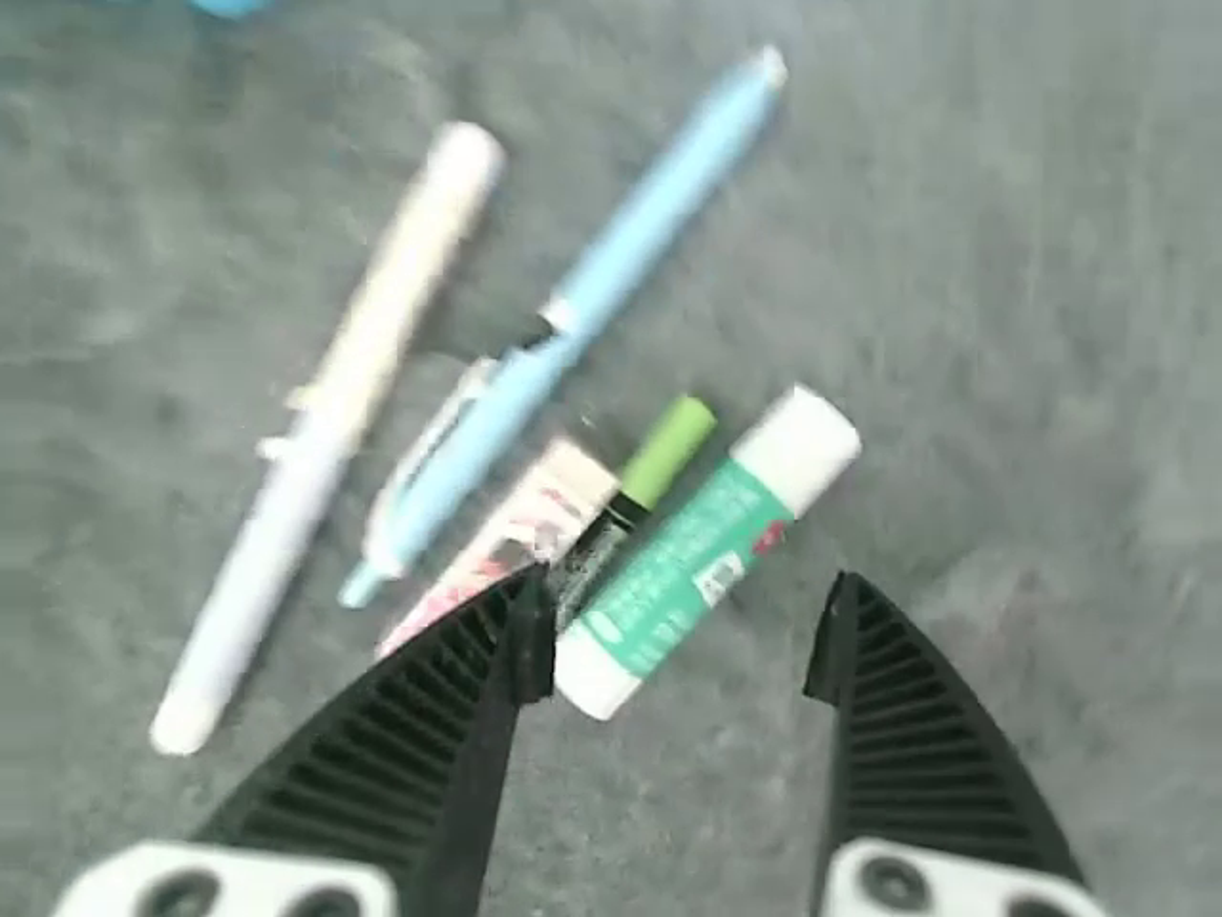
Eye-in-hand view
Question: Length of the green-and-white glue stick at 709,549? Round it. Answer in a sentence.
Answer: From one end to the other, the green-and-white glue stick at 709,549 is roughly 8 centimeters.

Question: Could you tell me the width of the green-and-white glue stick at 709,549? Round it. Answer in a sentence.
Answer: Measured across, the green-and-white glue stick at 709,549 comes to 2 centimeters.

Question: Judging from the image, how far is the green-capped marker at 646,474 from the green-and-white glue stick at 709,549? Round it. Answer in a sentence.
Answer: The 3D distance between the green-capped marker at 646,474 and the green-and-white glue stick at 709,549 comes to 2 centimeters.

